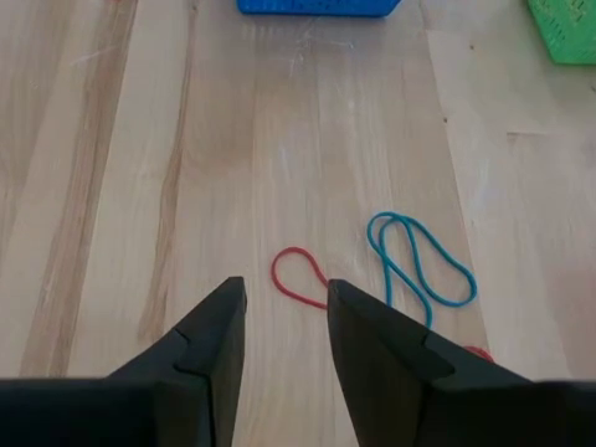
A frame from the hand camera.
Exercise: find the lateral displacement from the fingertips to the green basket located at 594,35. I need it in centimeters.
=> right by 24.1
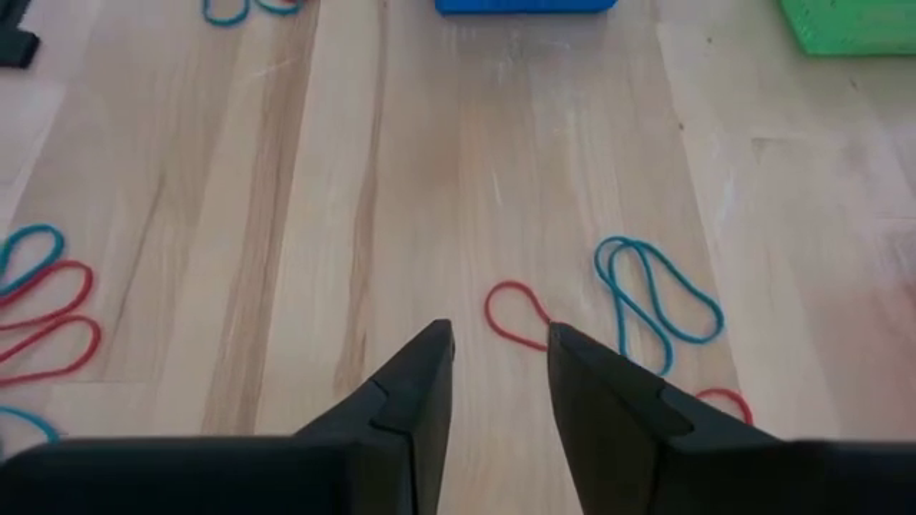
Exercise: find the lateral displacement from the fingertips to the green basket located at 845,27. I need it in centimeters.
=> right by 23.6
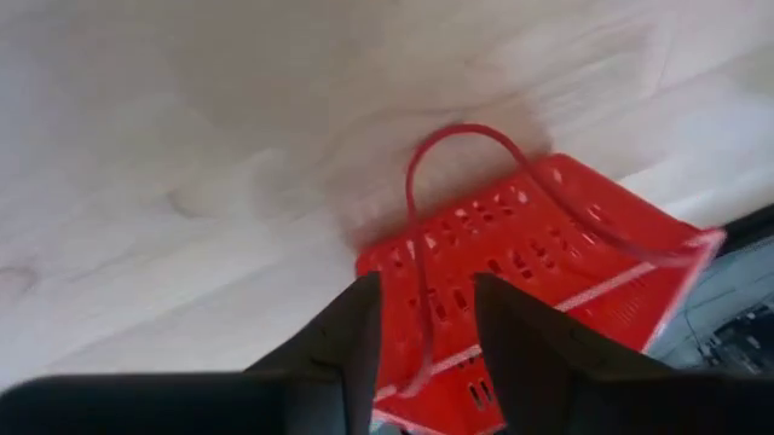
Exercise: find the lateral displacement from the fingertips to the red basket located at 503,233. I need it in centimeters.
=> right by 3.0
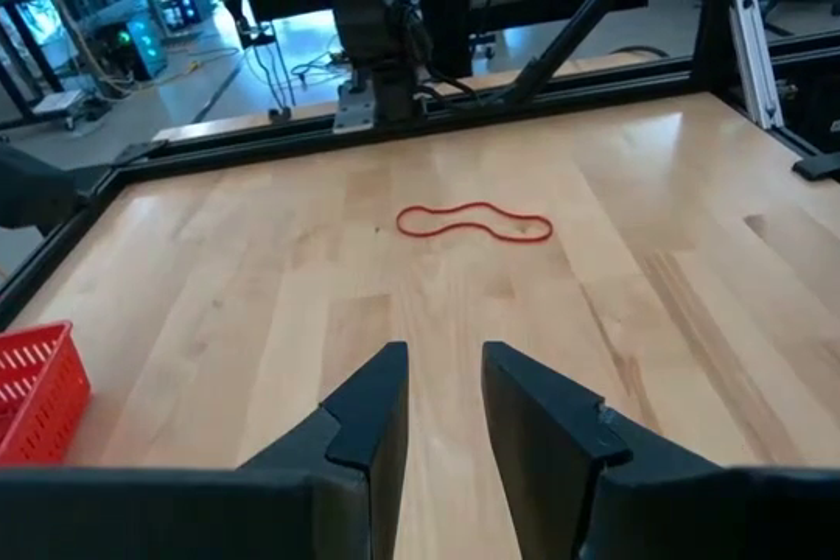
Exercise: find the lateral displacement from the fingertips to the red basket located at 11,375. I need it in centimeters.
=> left by 28.2
